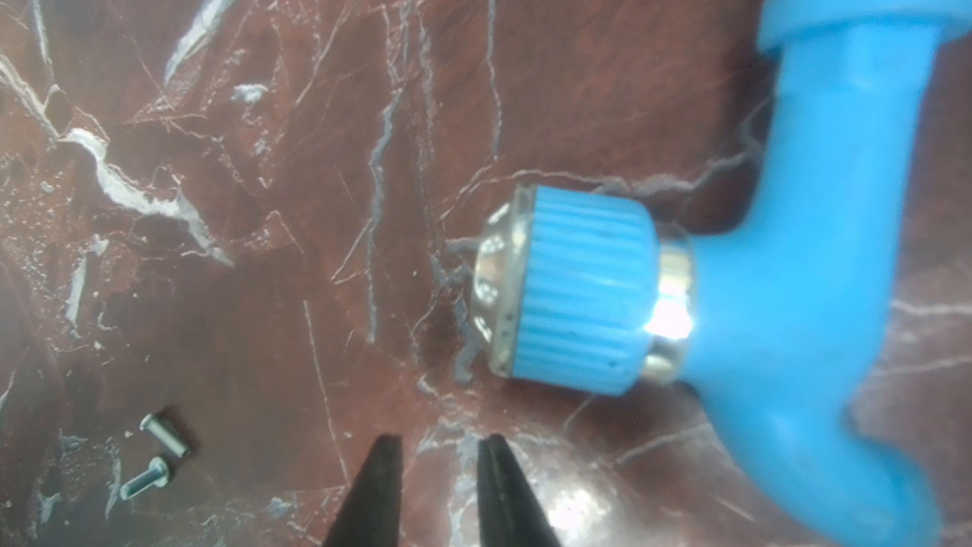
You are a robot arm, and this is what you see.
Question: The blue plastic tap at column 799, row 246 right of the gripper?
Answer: Yes.

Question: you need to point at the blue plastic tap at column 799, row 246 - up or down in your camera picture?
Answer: Up.

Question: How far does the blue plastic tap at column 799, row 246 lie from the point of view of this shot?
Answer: About 2.7 inches.

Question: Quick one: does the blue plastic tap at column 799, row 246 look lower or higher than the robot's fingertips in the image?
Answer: Higher.

